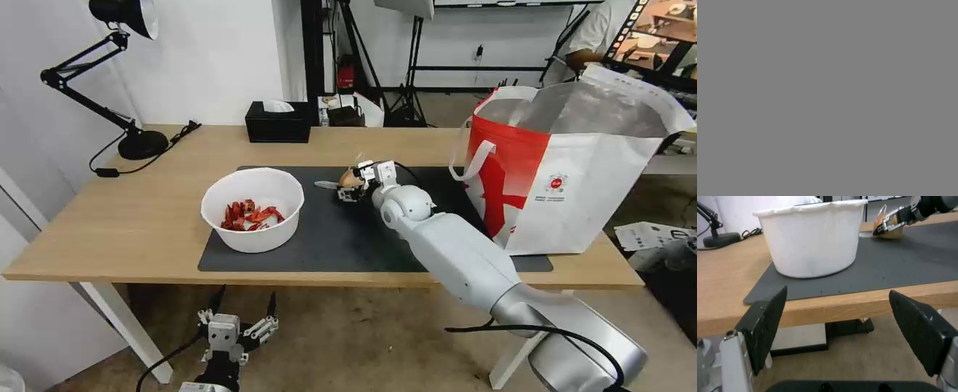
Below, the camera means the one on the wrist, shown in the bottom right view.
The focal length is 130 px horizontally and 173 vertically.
What is the depth value of the bag at pixel <891, 234>, in cm? Roughly is fine. Answer in a sentence.
Answer: The bag at pixel <891, 234> sits 40 centimeters from the camera.
Looking at this photo, is pixel <941, 322> or pixel <788, 329> farther from where the picture was taken? Answer in a sentence.
Answer: Between pixel <941, 322> and pixel <788, 329>, the more distant from the lens is pixel <788, 329>.
checking depth order, pixel <884, 234> or pixel <841, 254> nearer the camera? Answer in a sentence.
Answer: From the camera's viewpoint, the closer of pixel <884, 234> and pixel <841, 254> is pixel <841, 254>.
From the camera, how far is pixel <739, 305>, in cm? Roughly is fine. Answer in a sentence.
Answer: From the viewpoint of this photo, pixel <739, 305> is 21 centimeters away.
Find which of pixel <812, 291> and pixel <842, 267> lies farther from the camera. Answer in a sentence.
Answer: Measured from the camera, the farther of pixel <812, 291> and pixel <842, 267> is pixel <842, 267>.
Distance of pixel <841, 254> relative to the bag at pixel <891, 234>, in cm? Roughly is fine. Answer in a sentence.
Answer: The real-world distance between the bag at pixel <891, 234> and pixel <841, 254> is approximately 24 centimeters.
What is the true 3D distance from pixel <788, 329> to pixel <739, 305>, in cm? Roughly is fine. Answer in a sentence.
Answer: The vector from pixel <788, 329> to pixel <739, 305> has a length of 92 centimeters.
